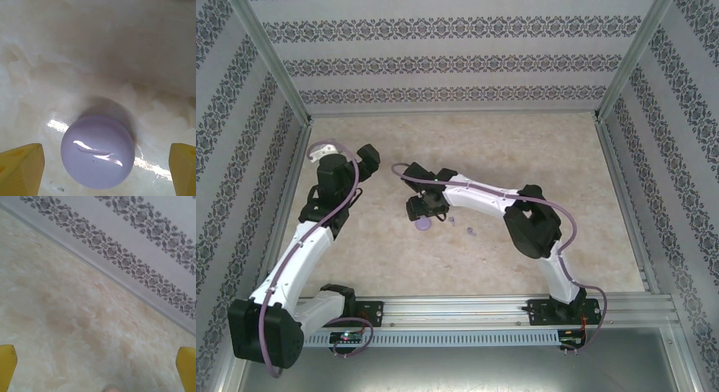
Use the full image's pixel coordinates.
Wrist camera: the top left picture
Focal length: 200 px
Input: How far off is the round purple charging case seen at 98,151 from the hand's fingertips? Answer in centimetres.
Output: approximately 2.9 cm
